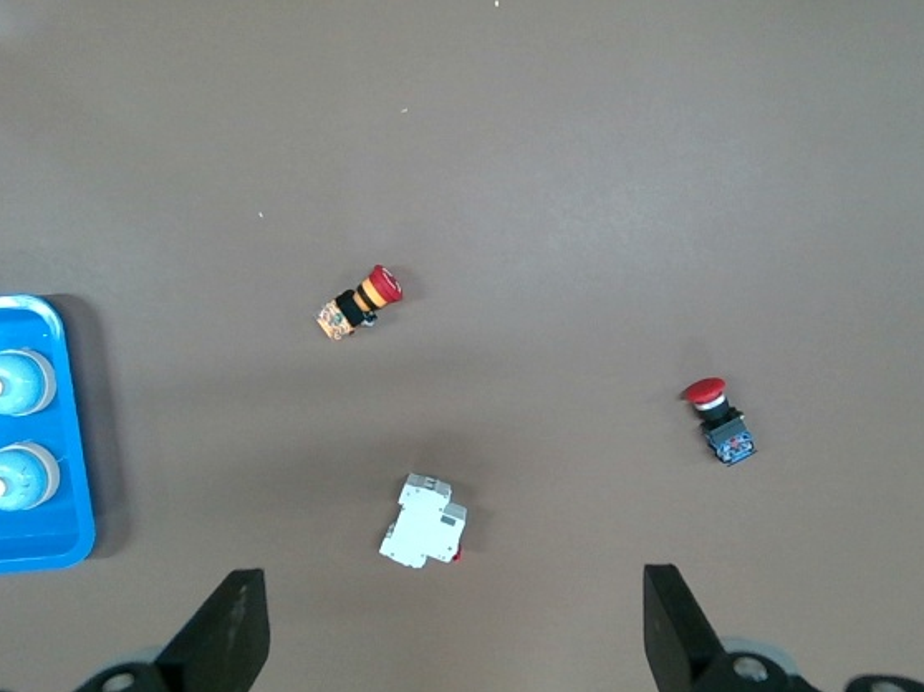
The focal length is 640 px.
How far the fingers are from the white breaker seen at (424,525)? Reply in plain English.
Distance is 45.0 centimeters.
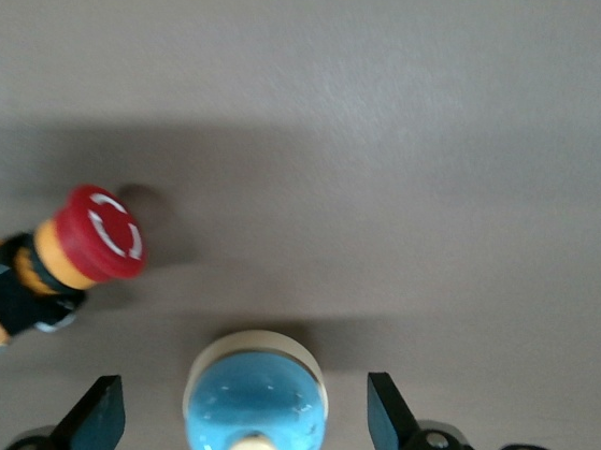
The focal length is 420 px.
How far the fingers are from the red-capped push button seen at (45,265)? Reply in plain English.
Distance is 8.6 centimeters.
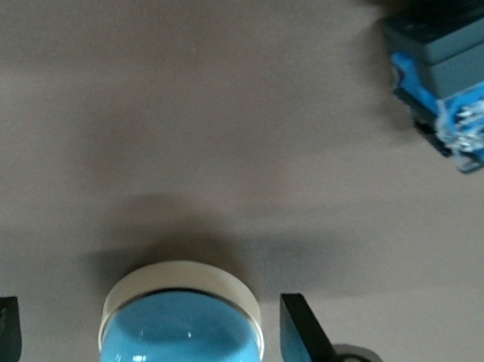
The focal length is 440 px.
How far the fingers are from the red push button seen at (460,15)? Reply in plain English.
Distance is 13.2 centimeters.
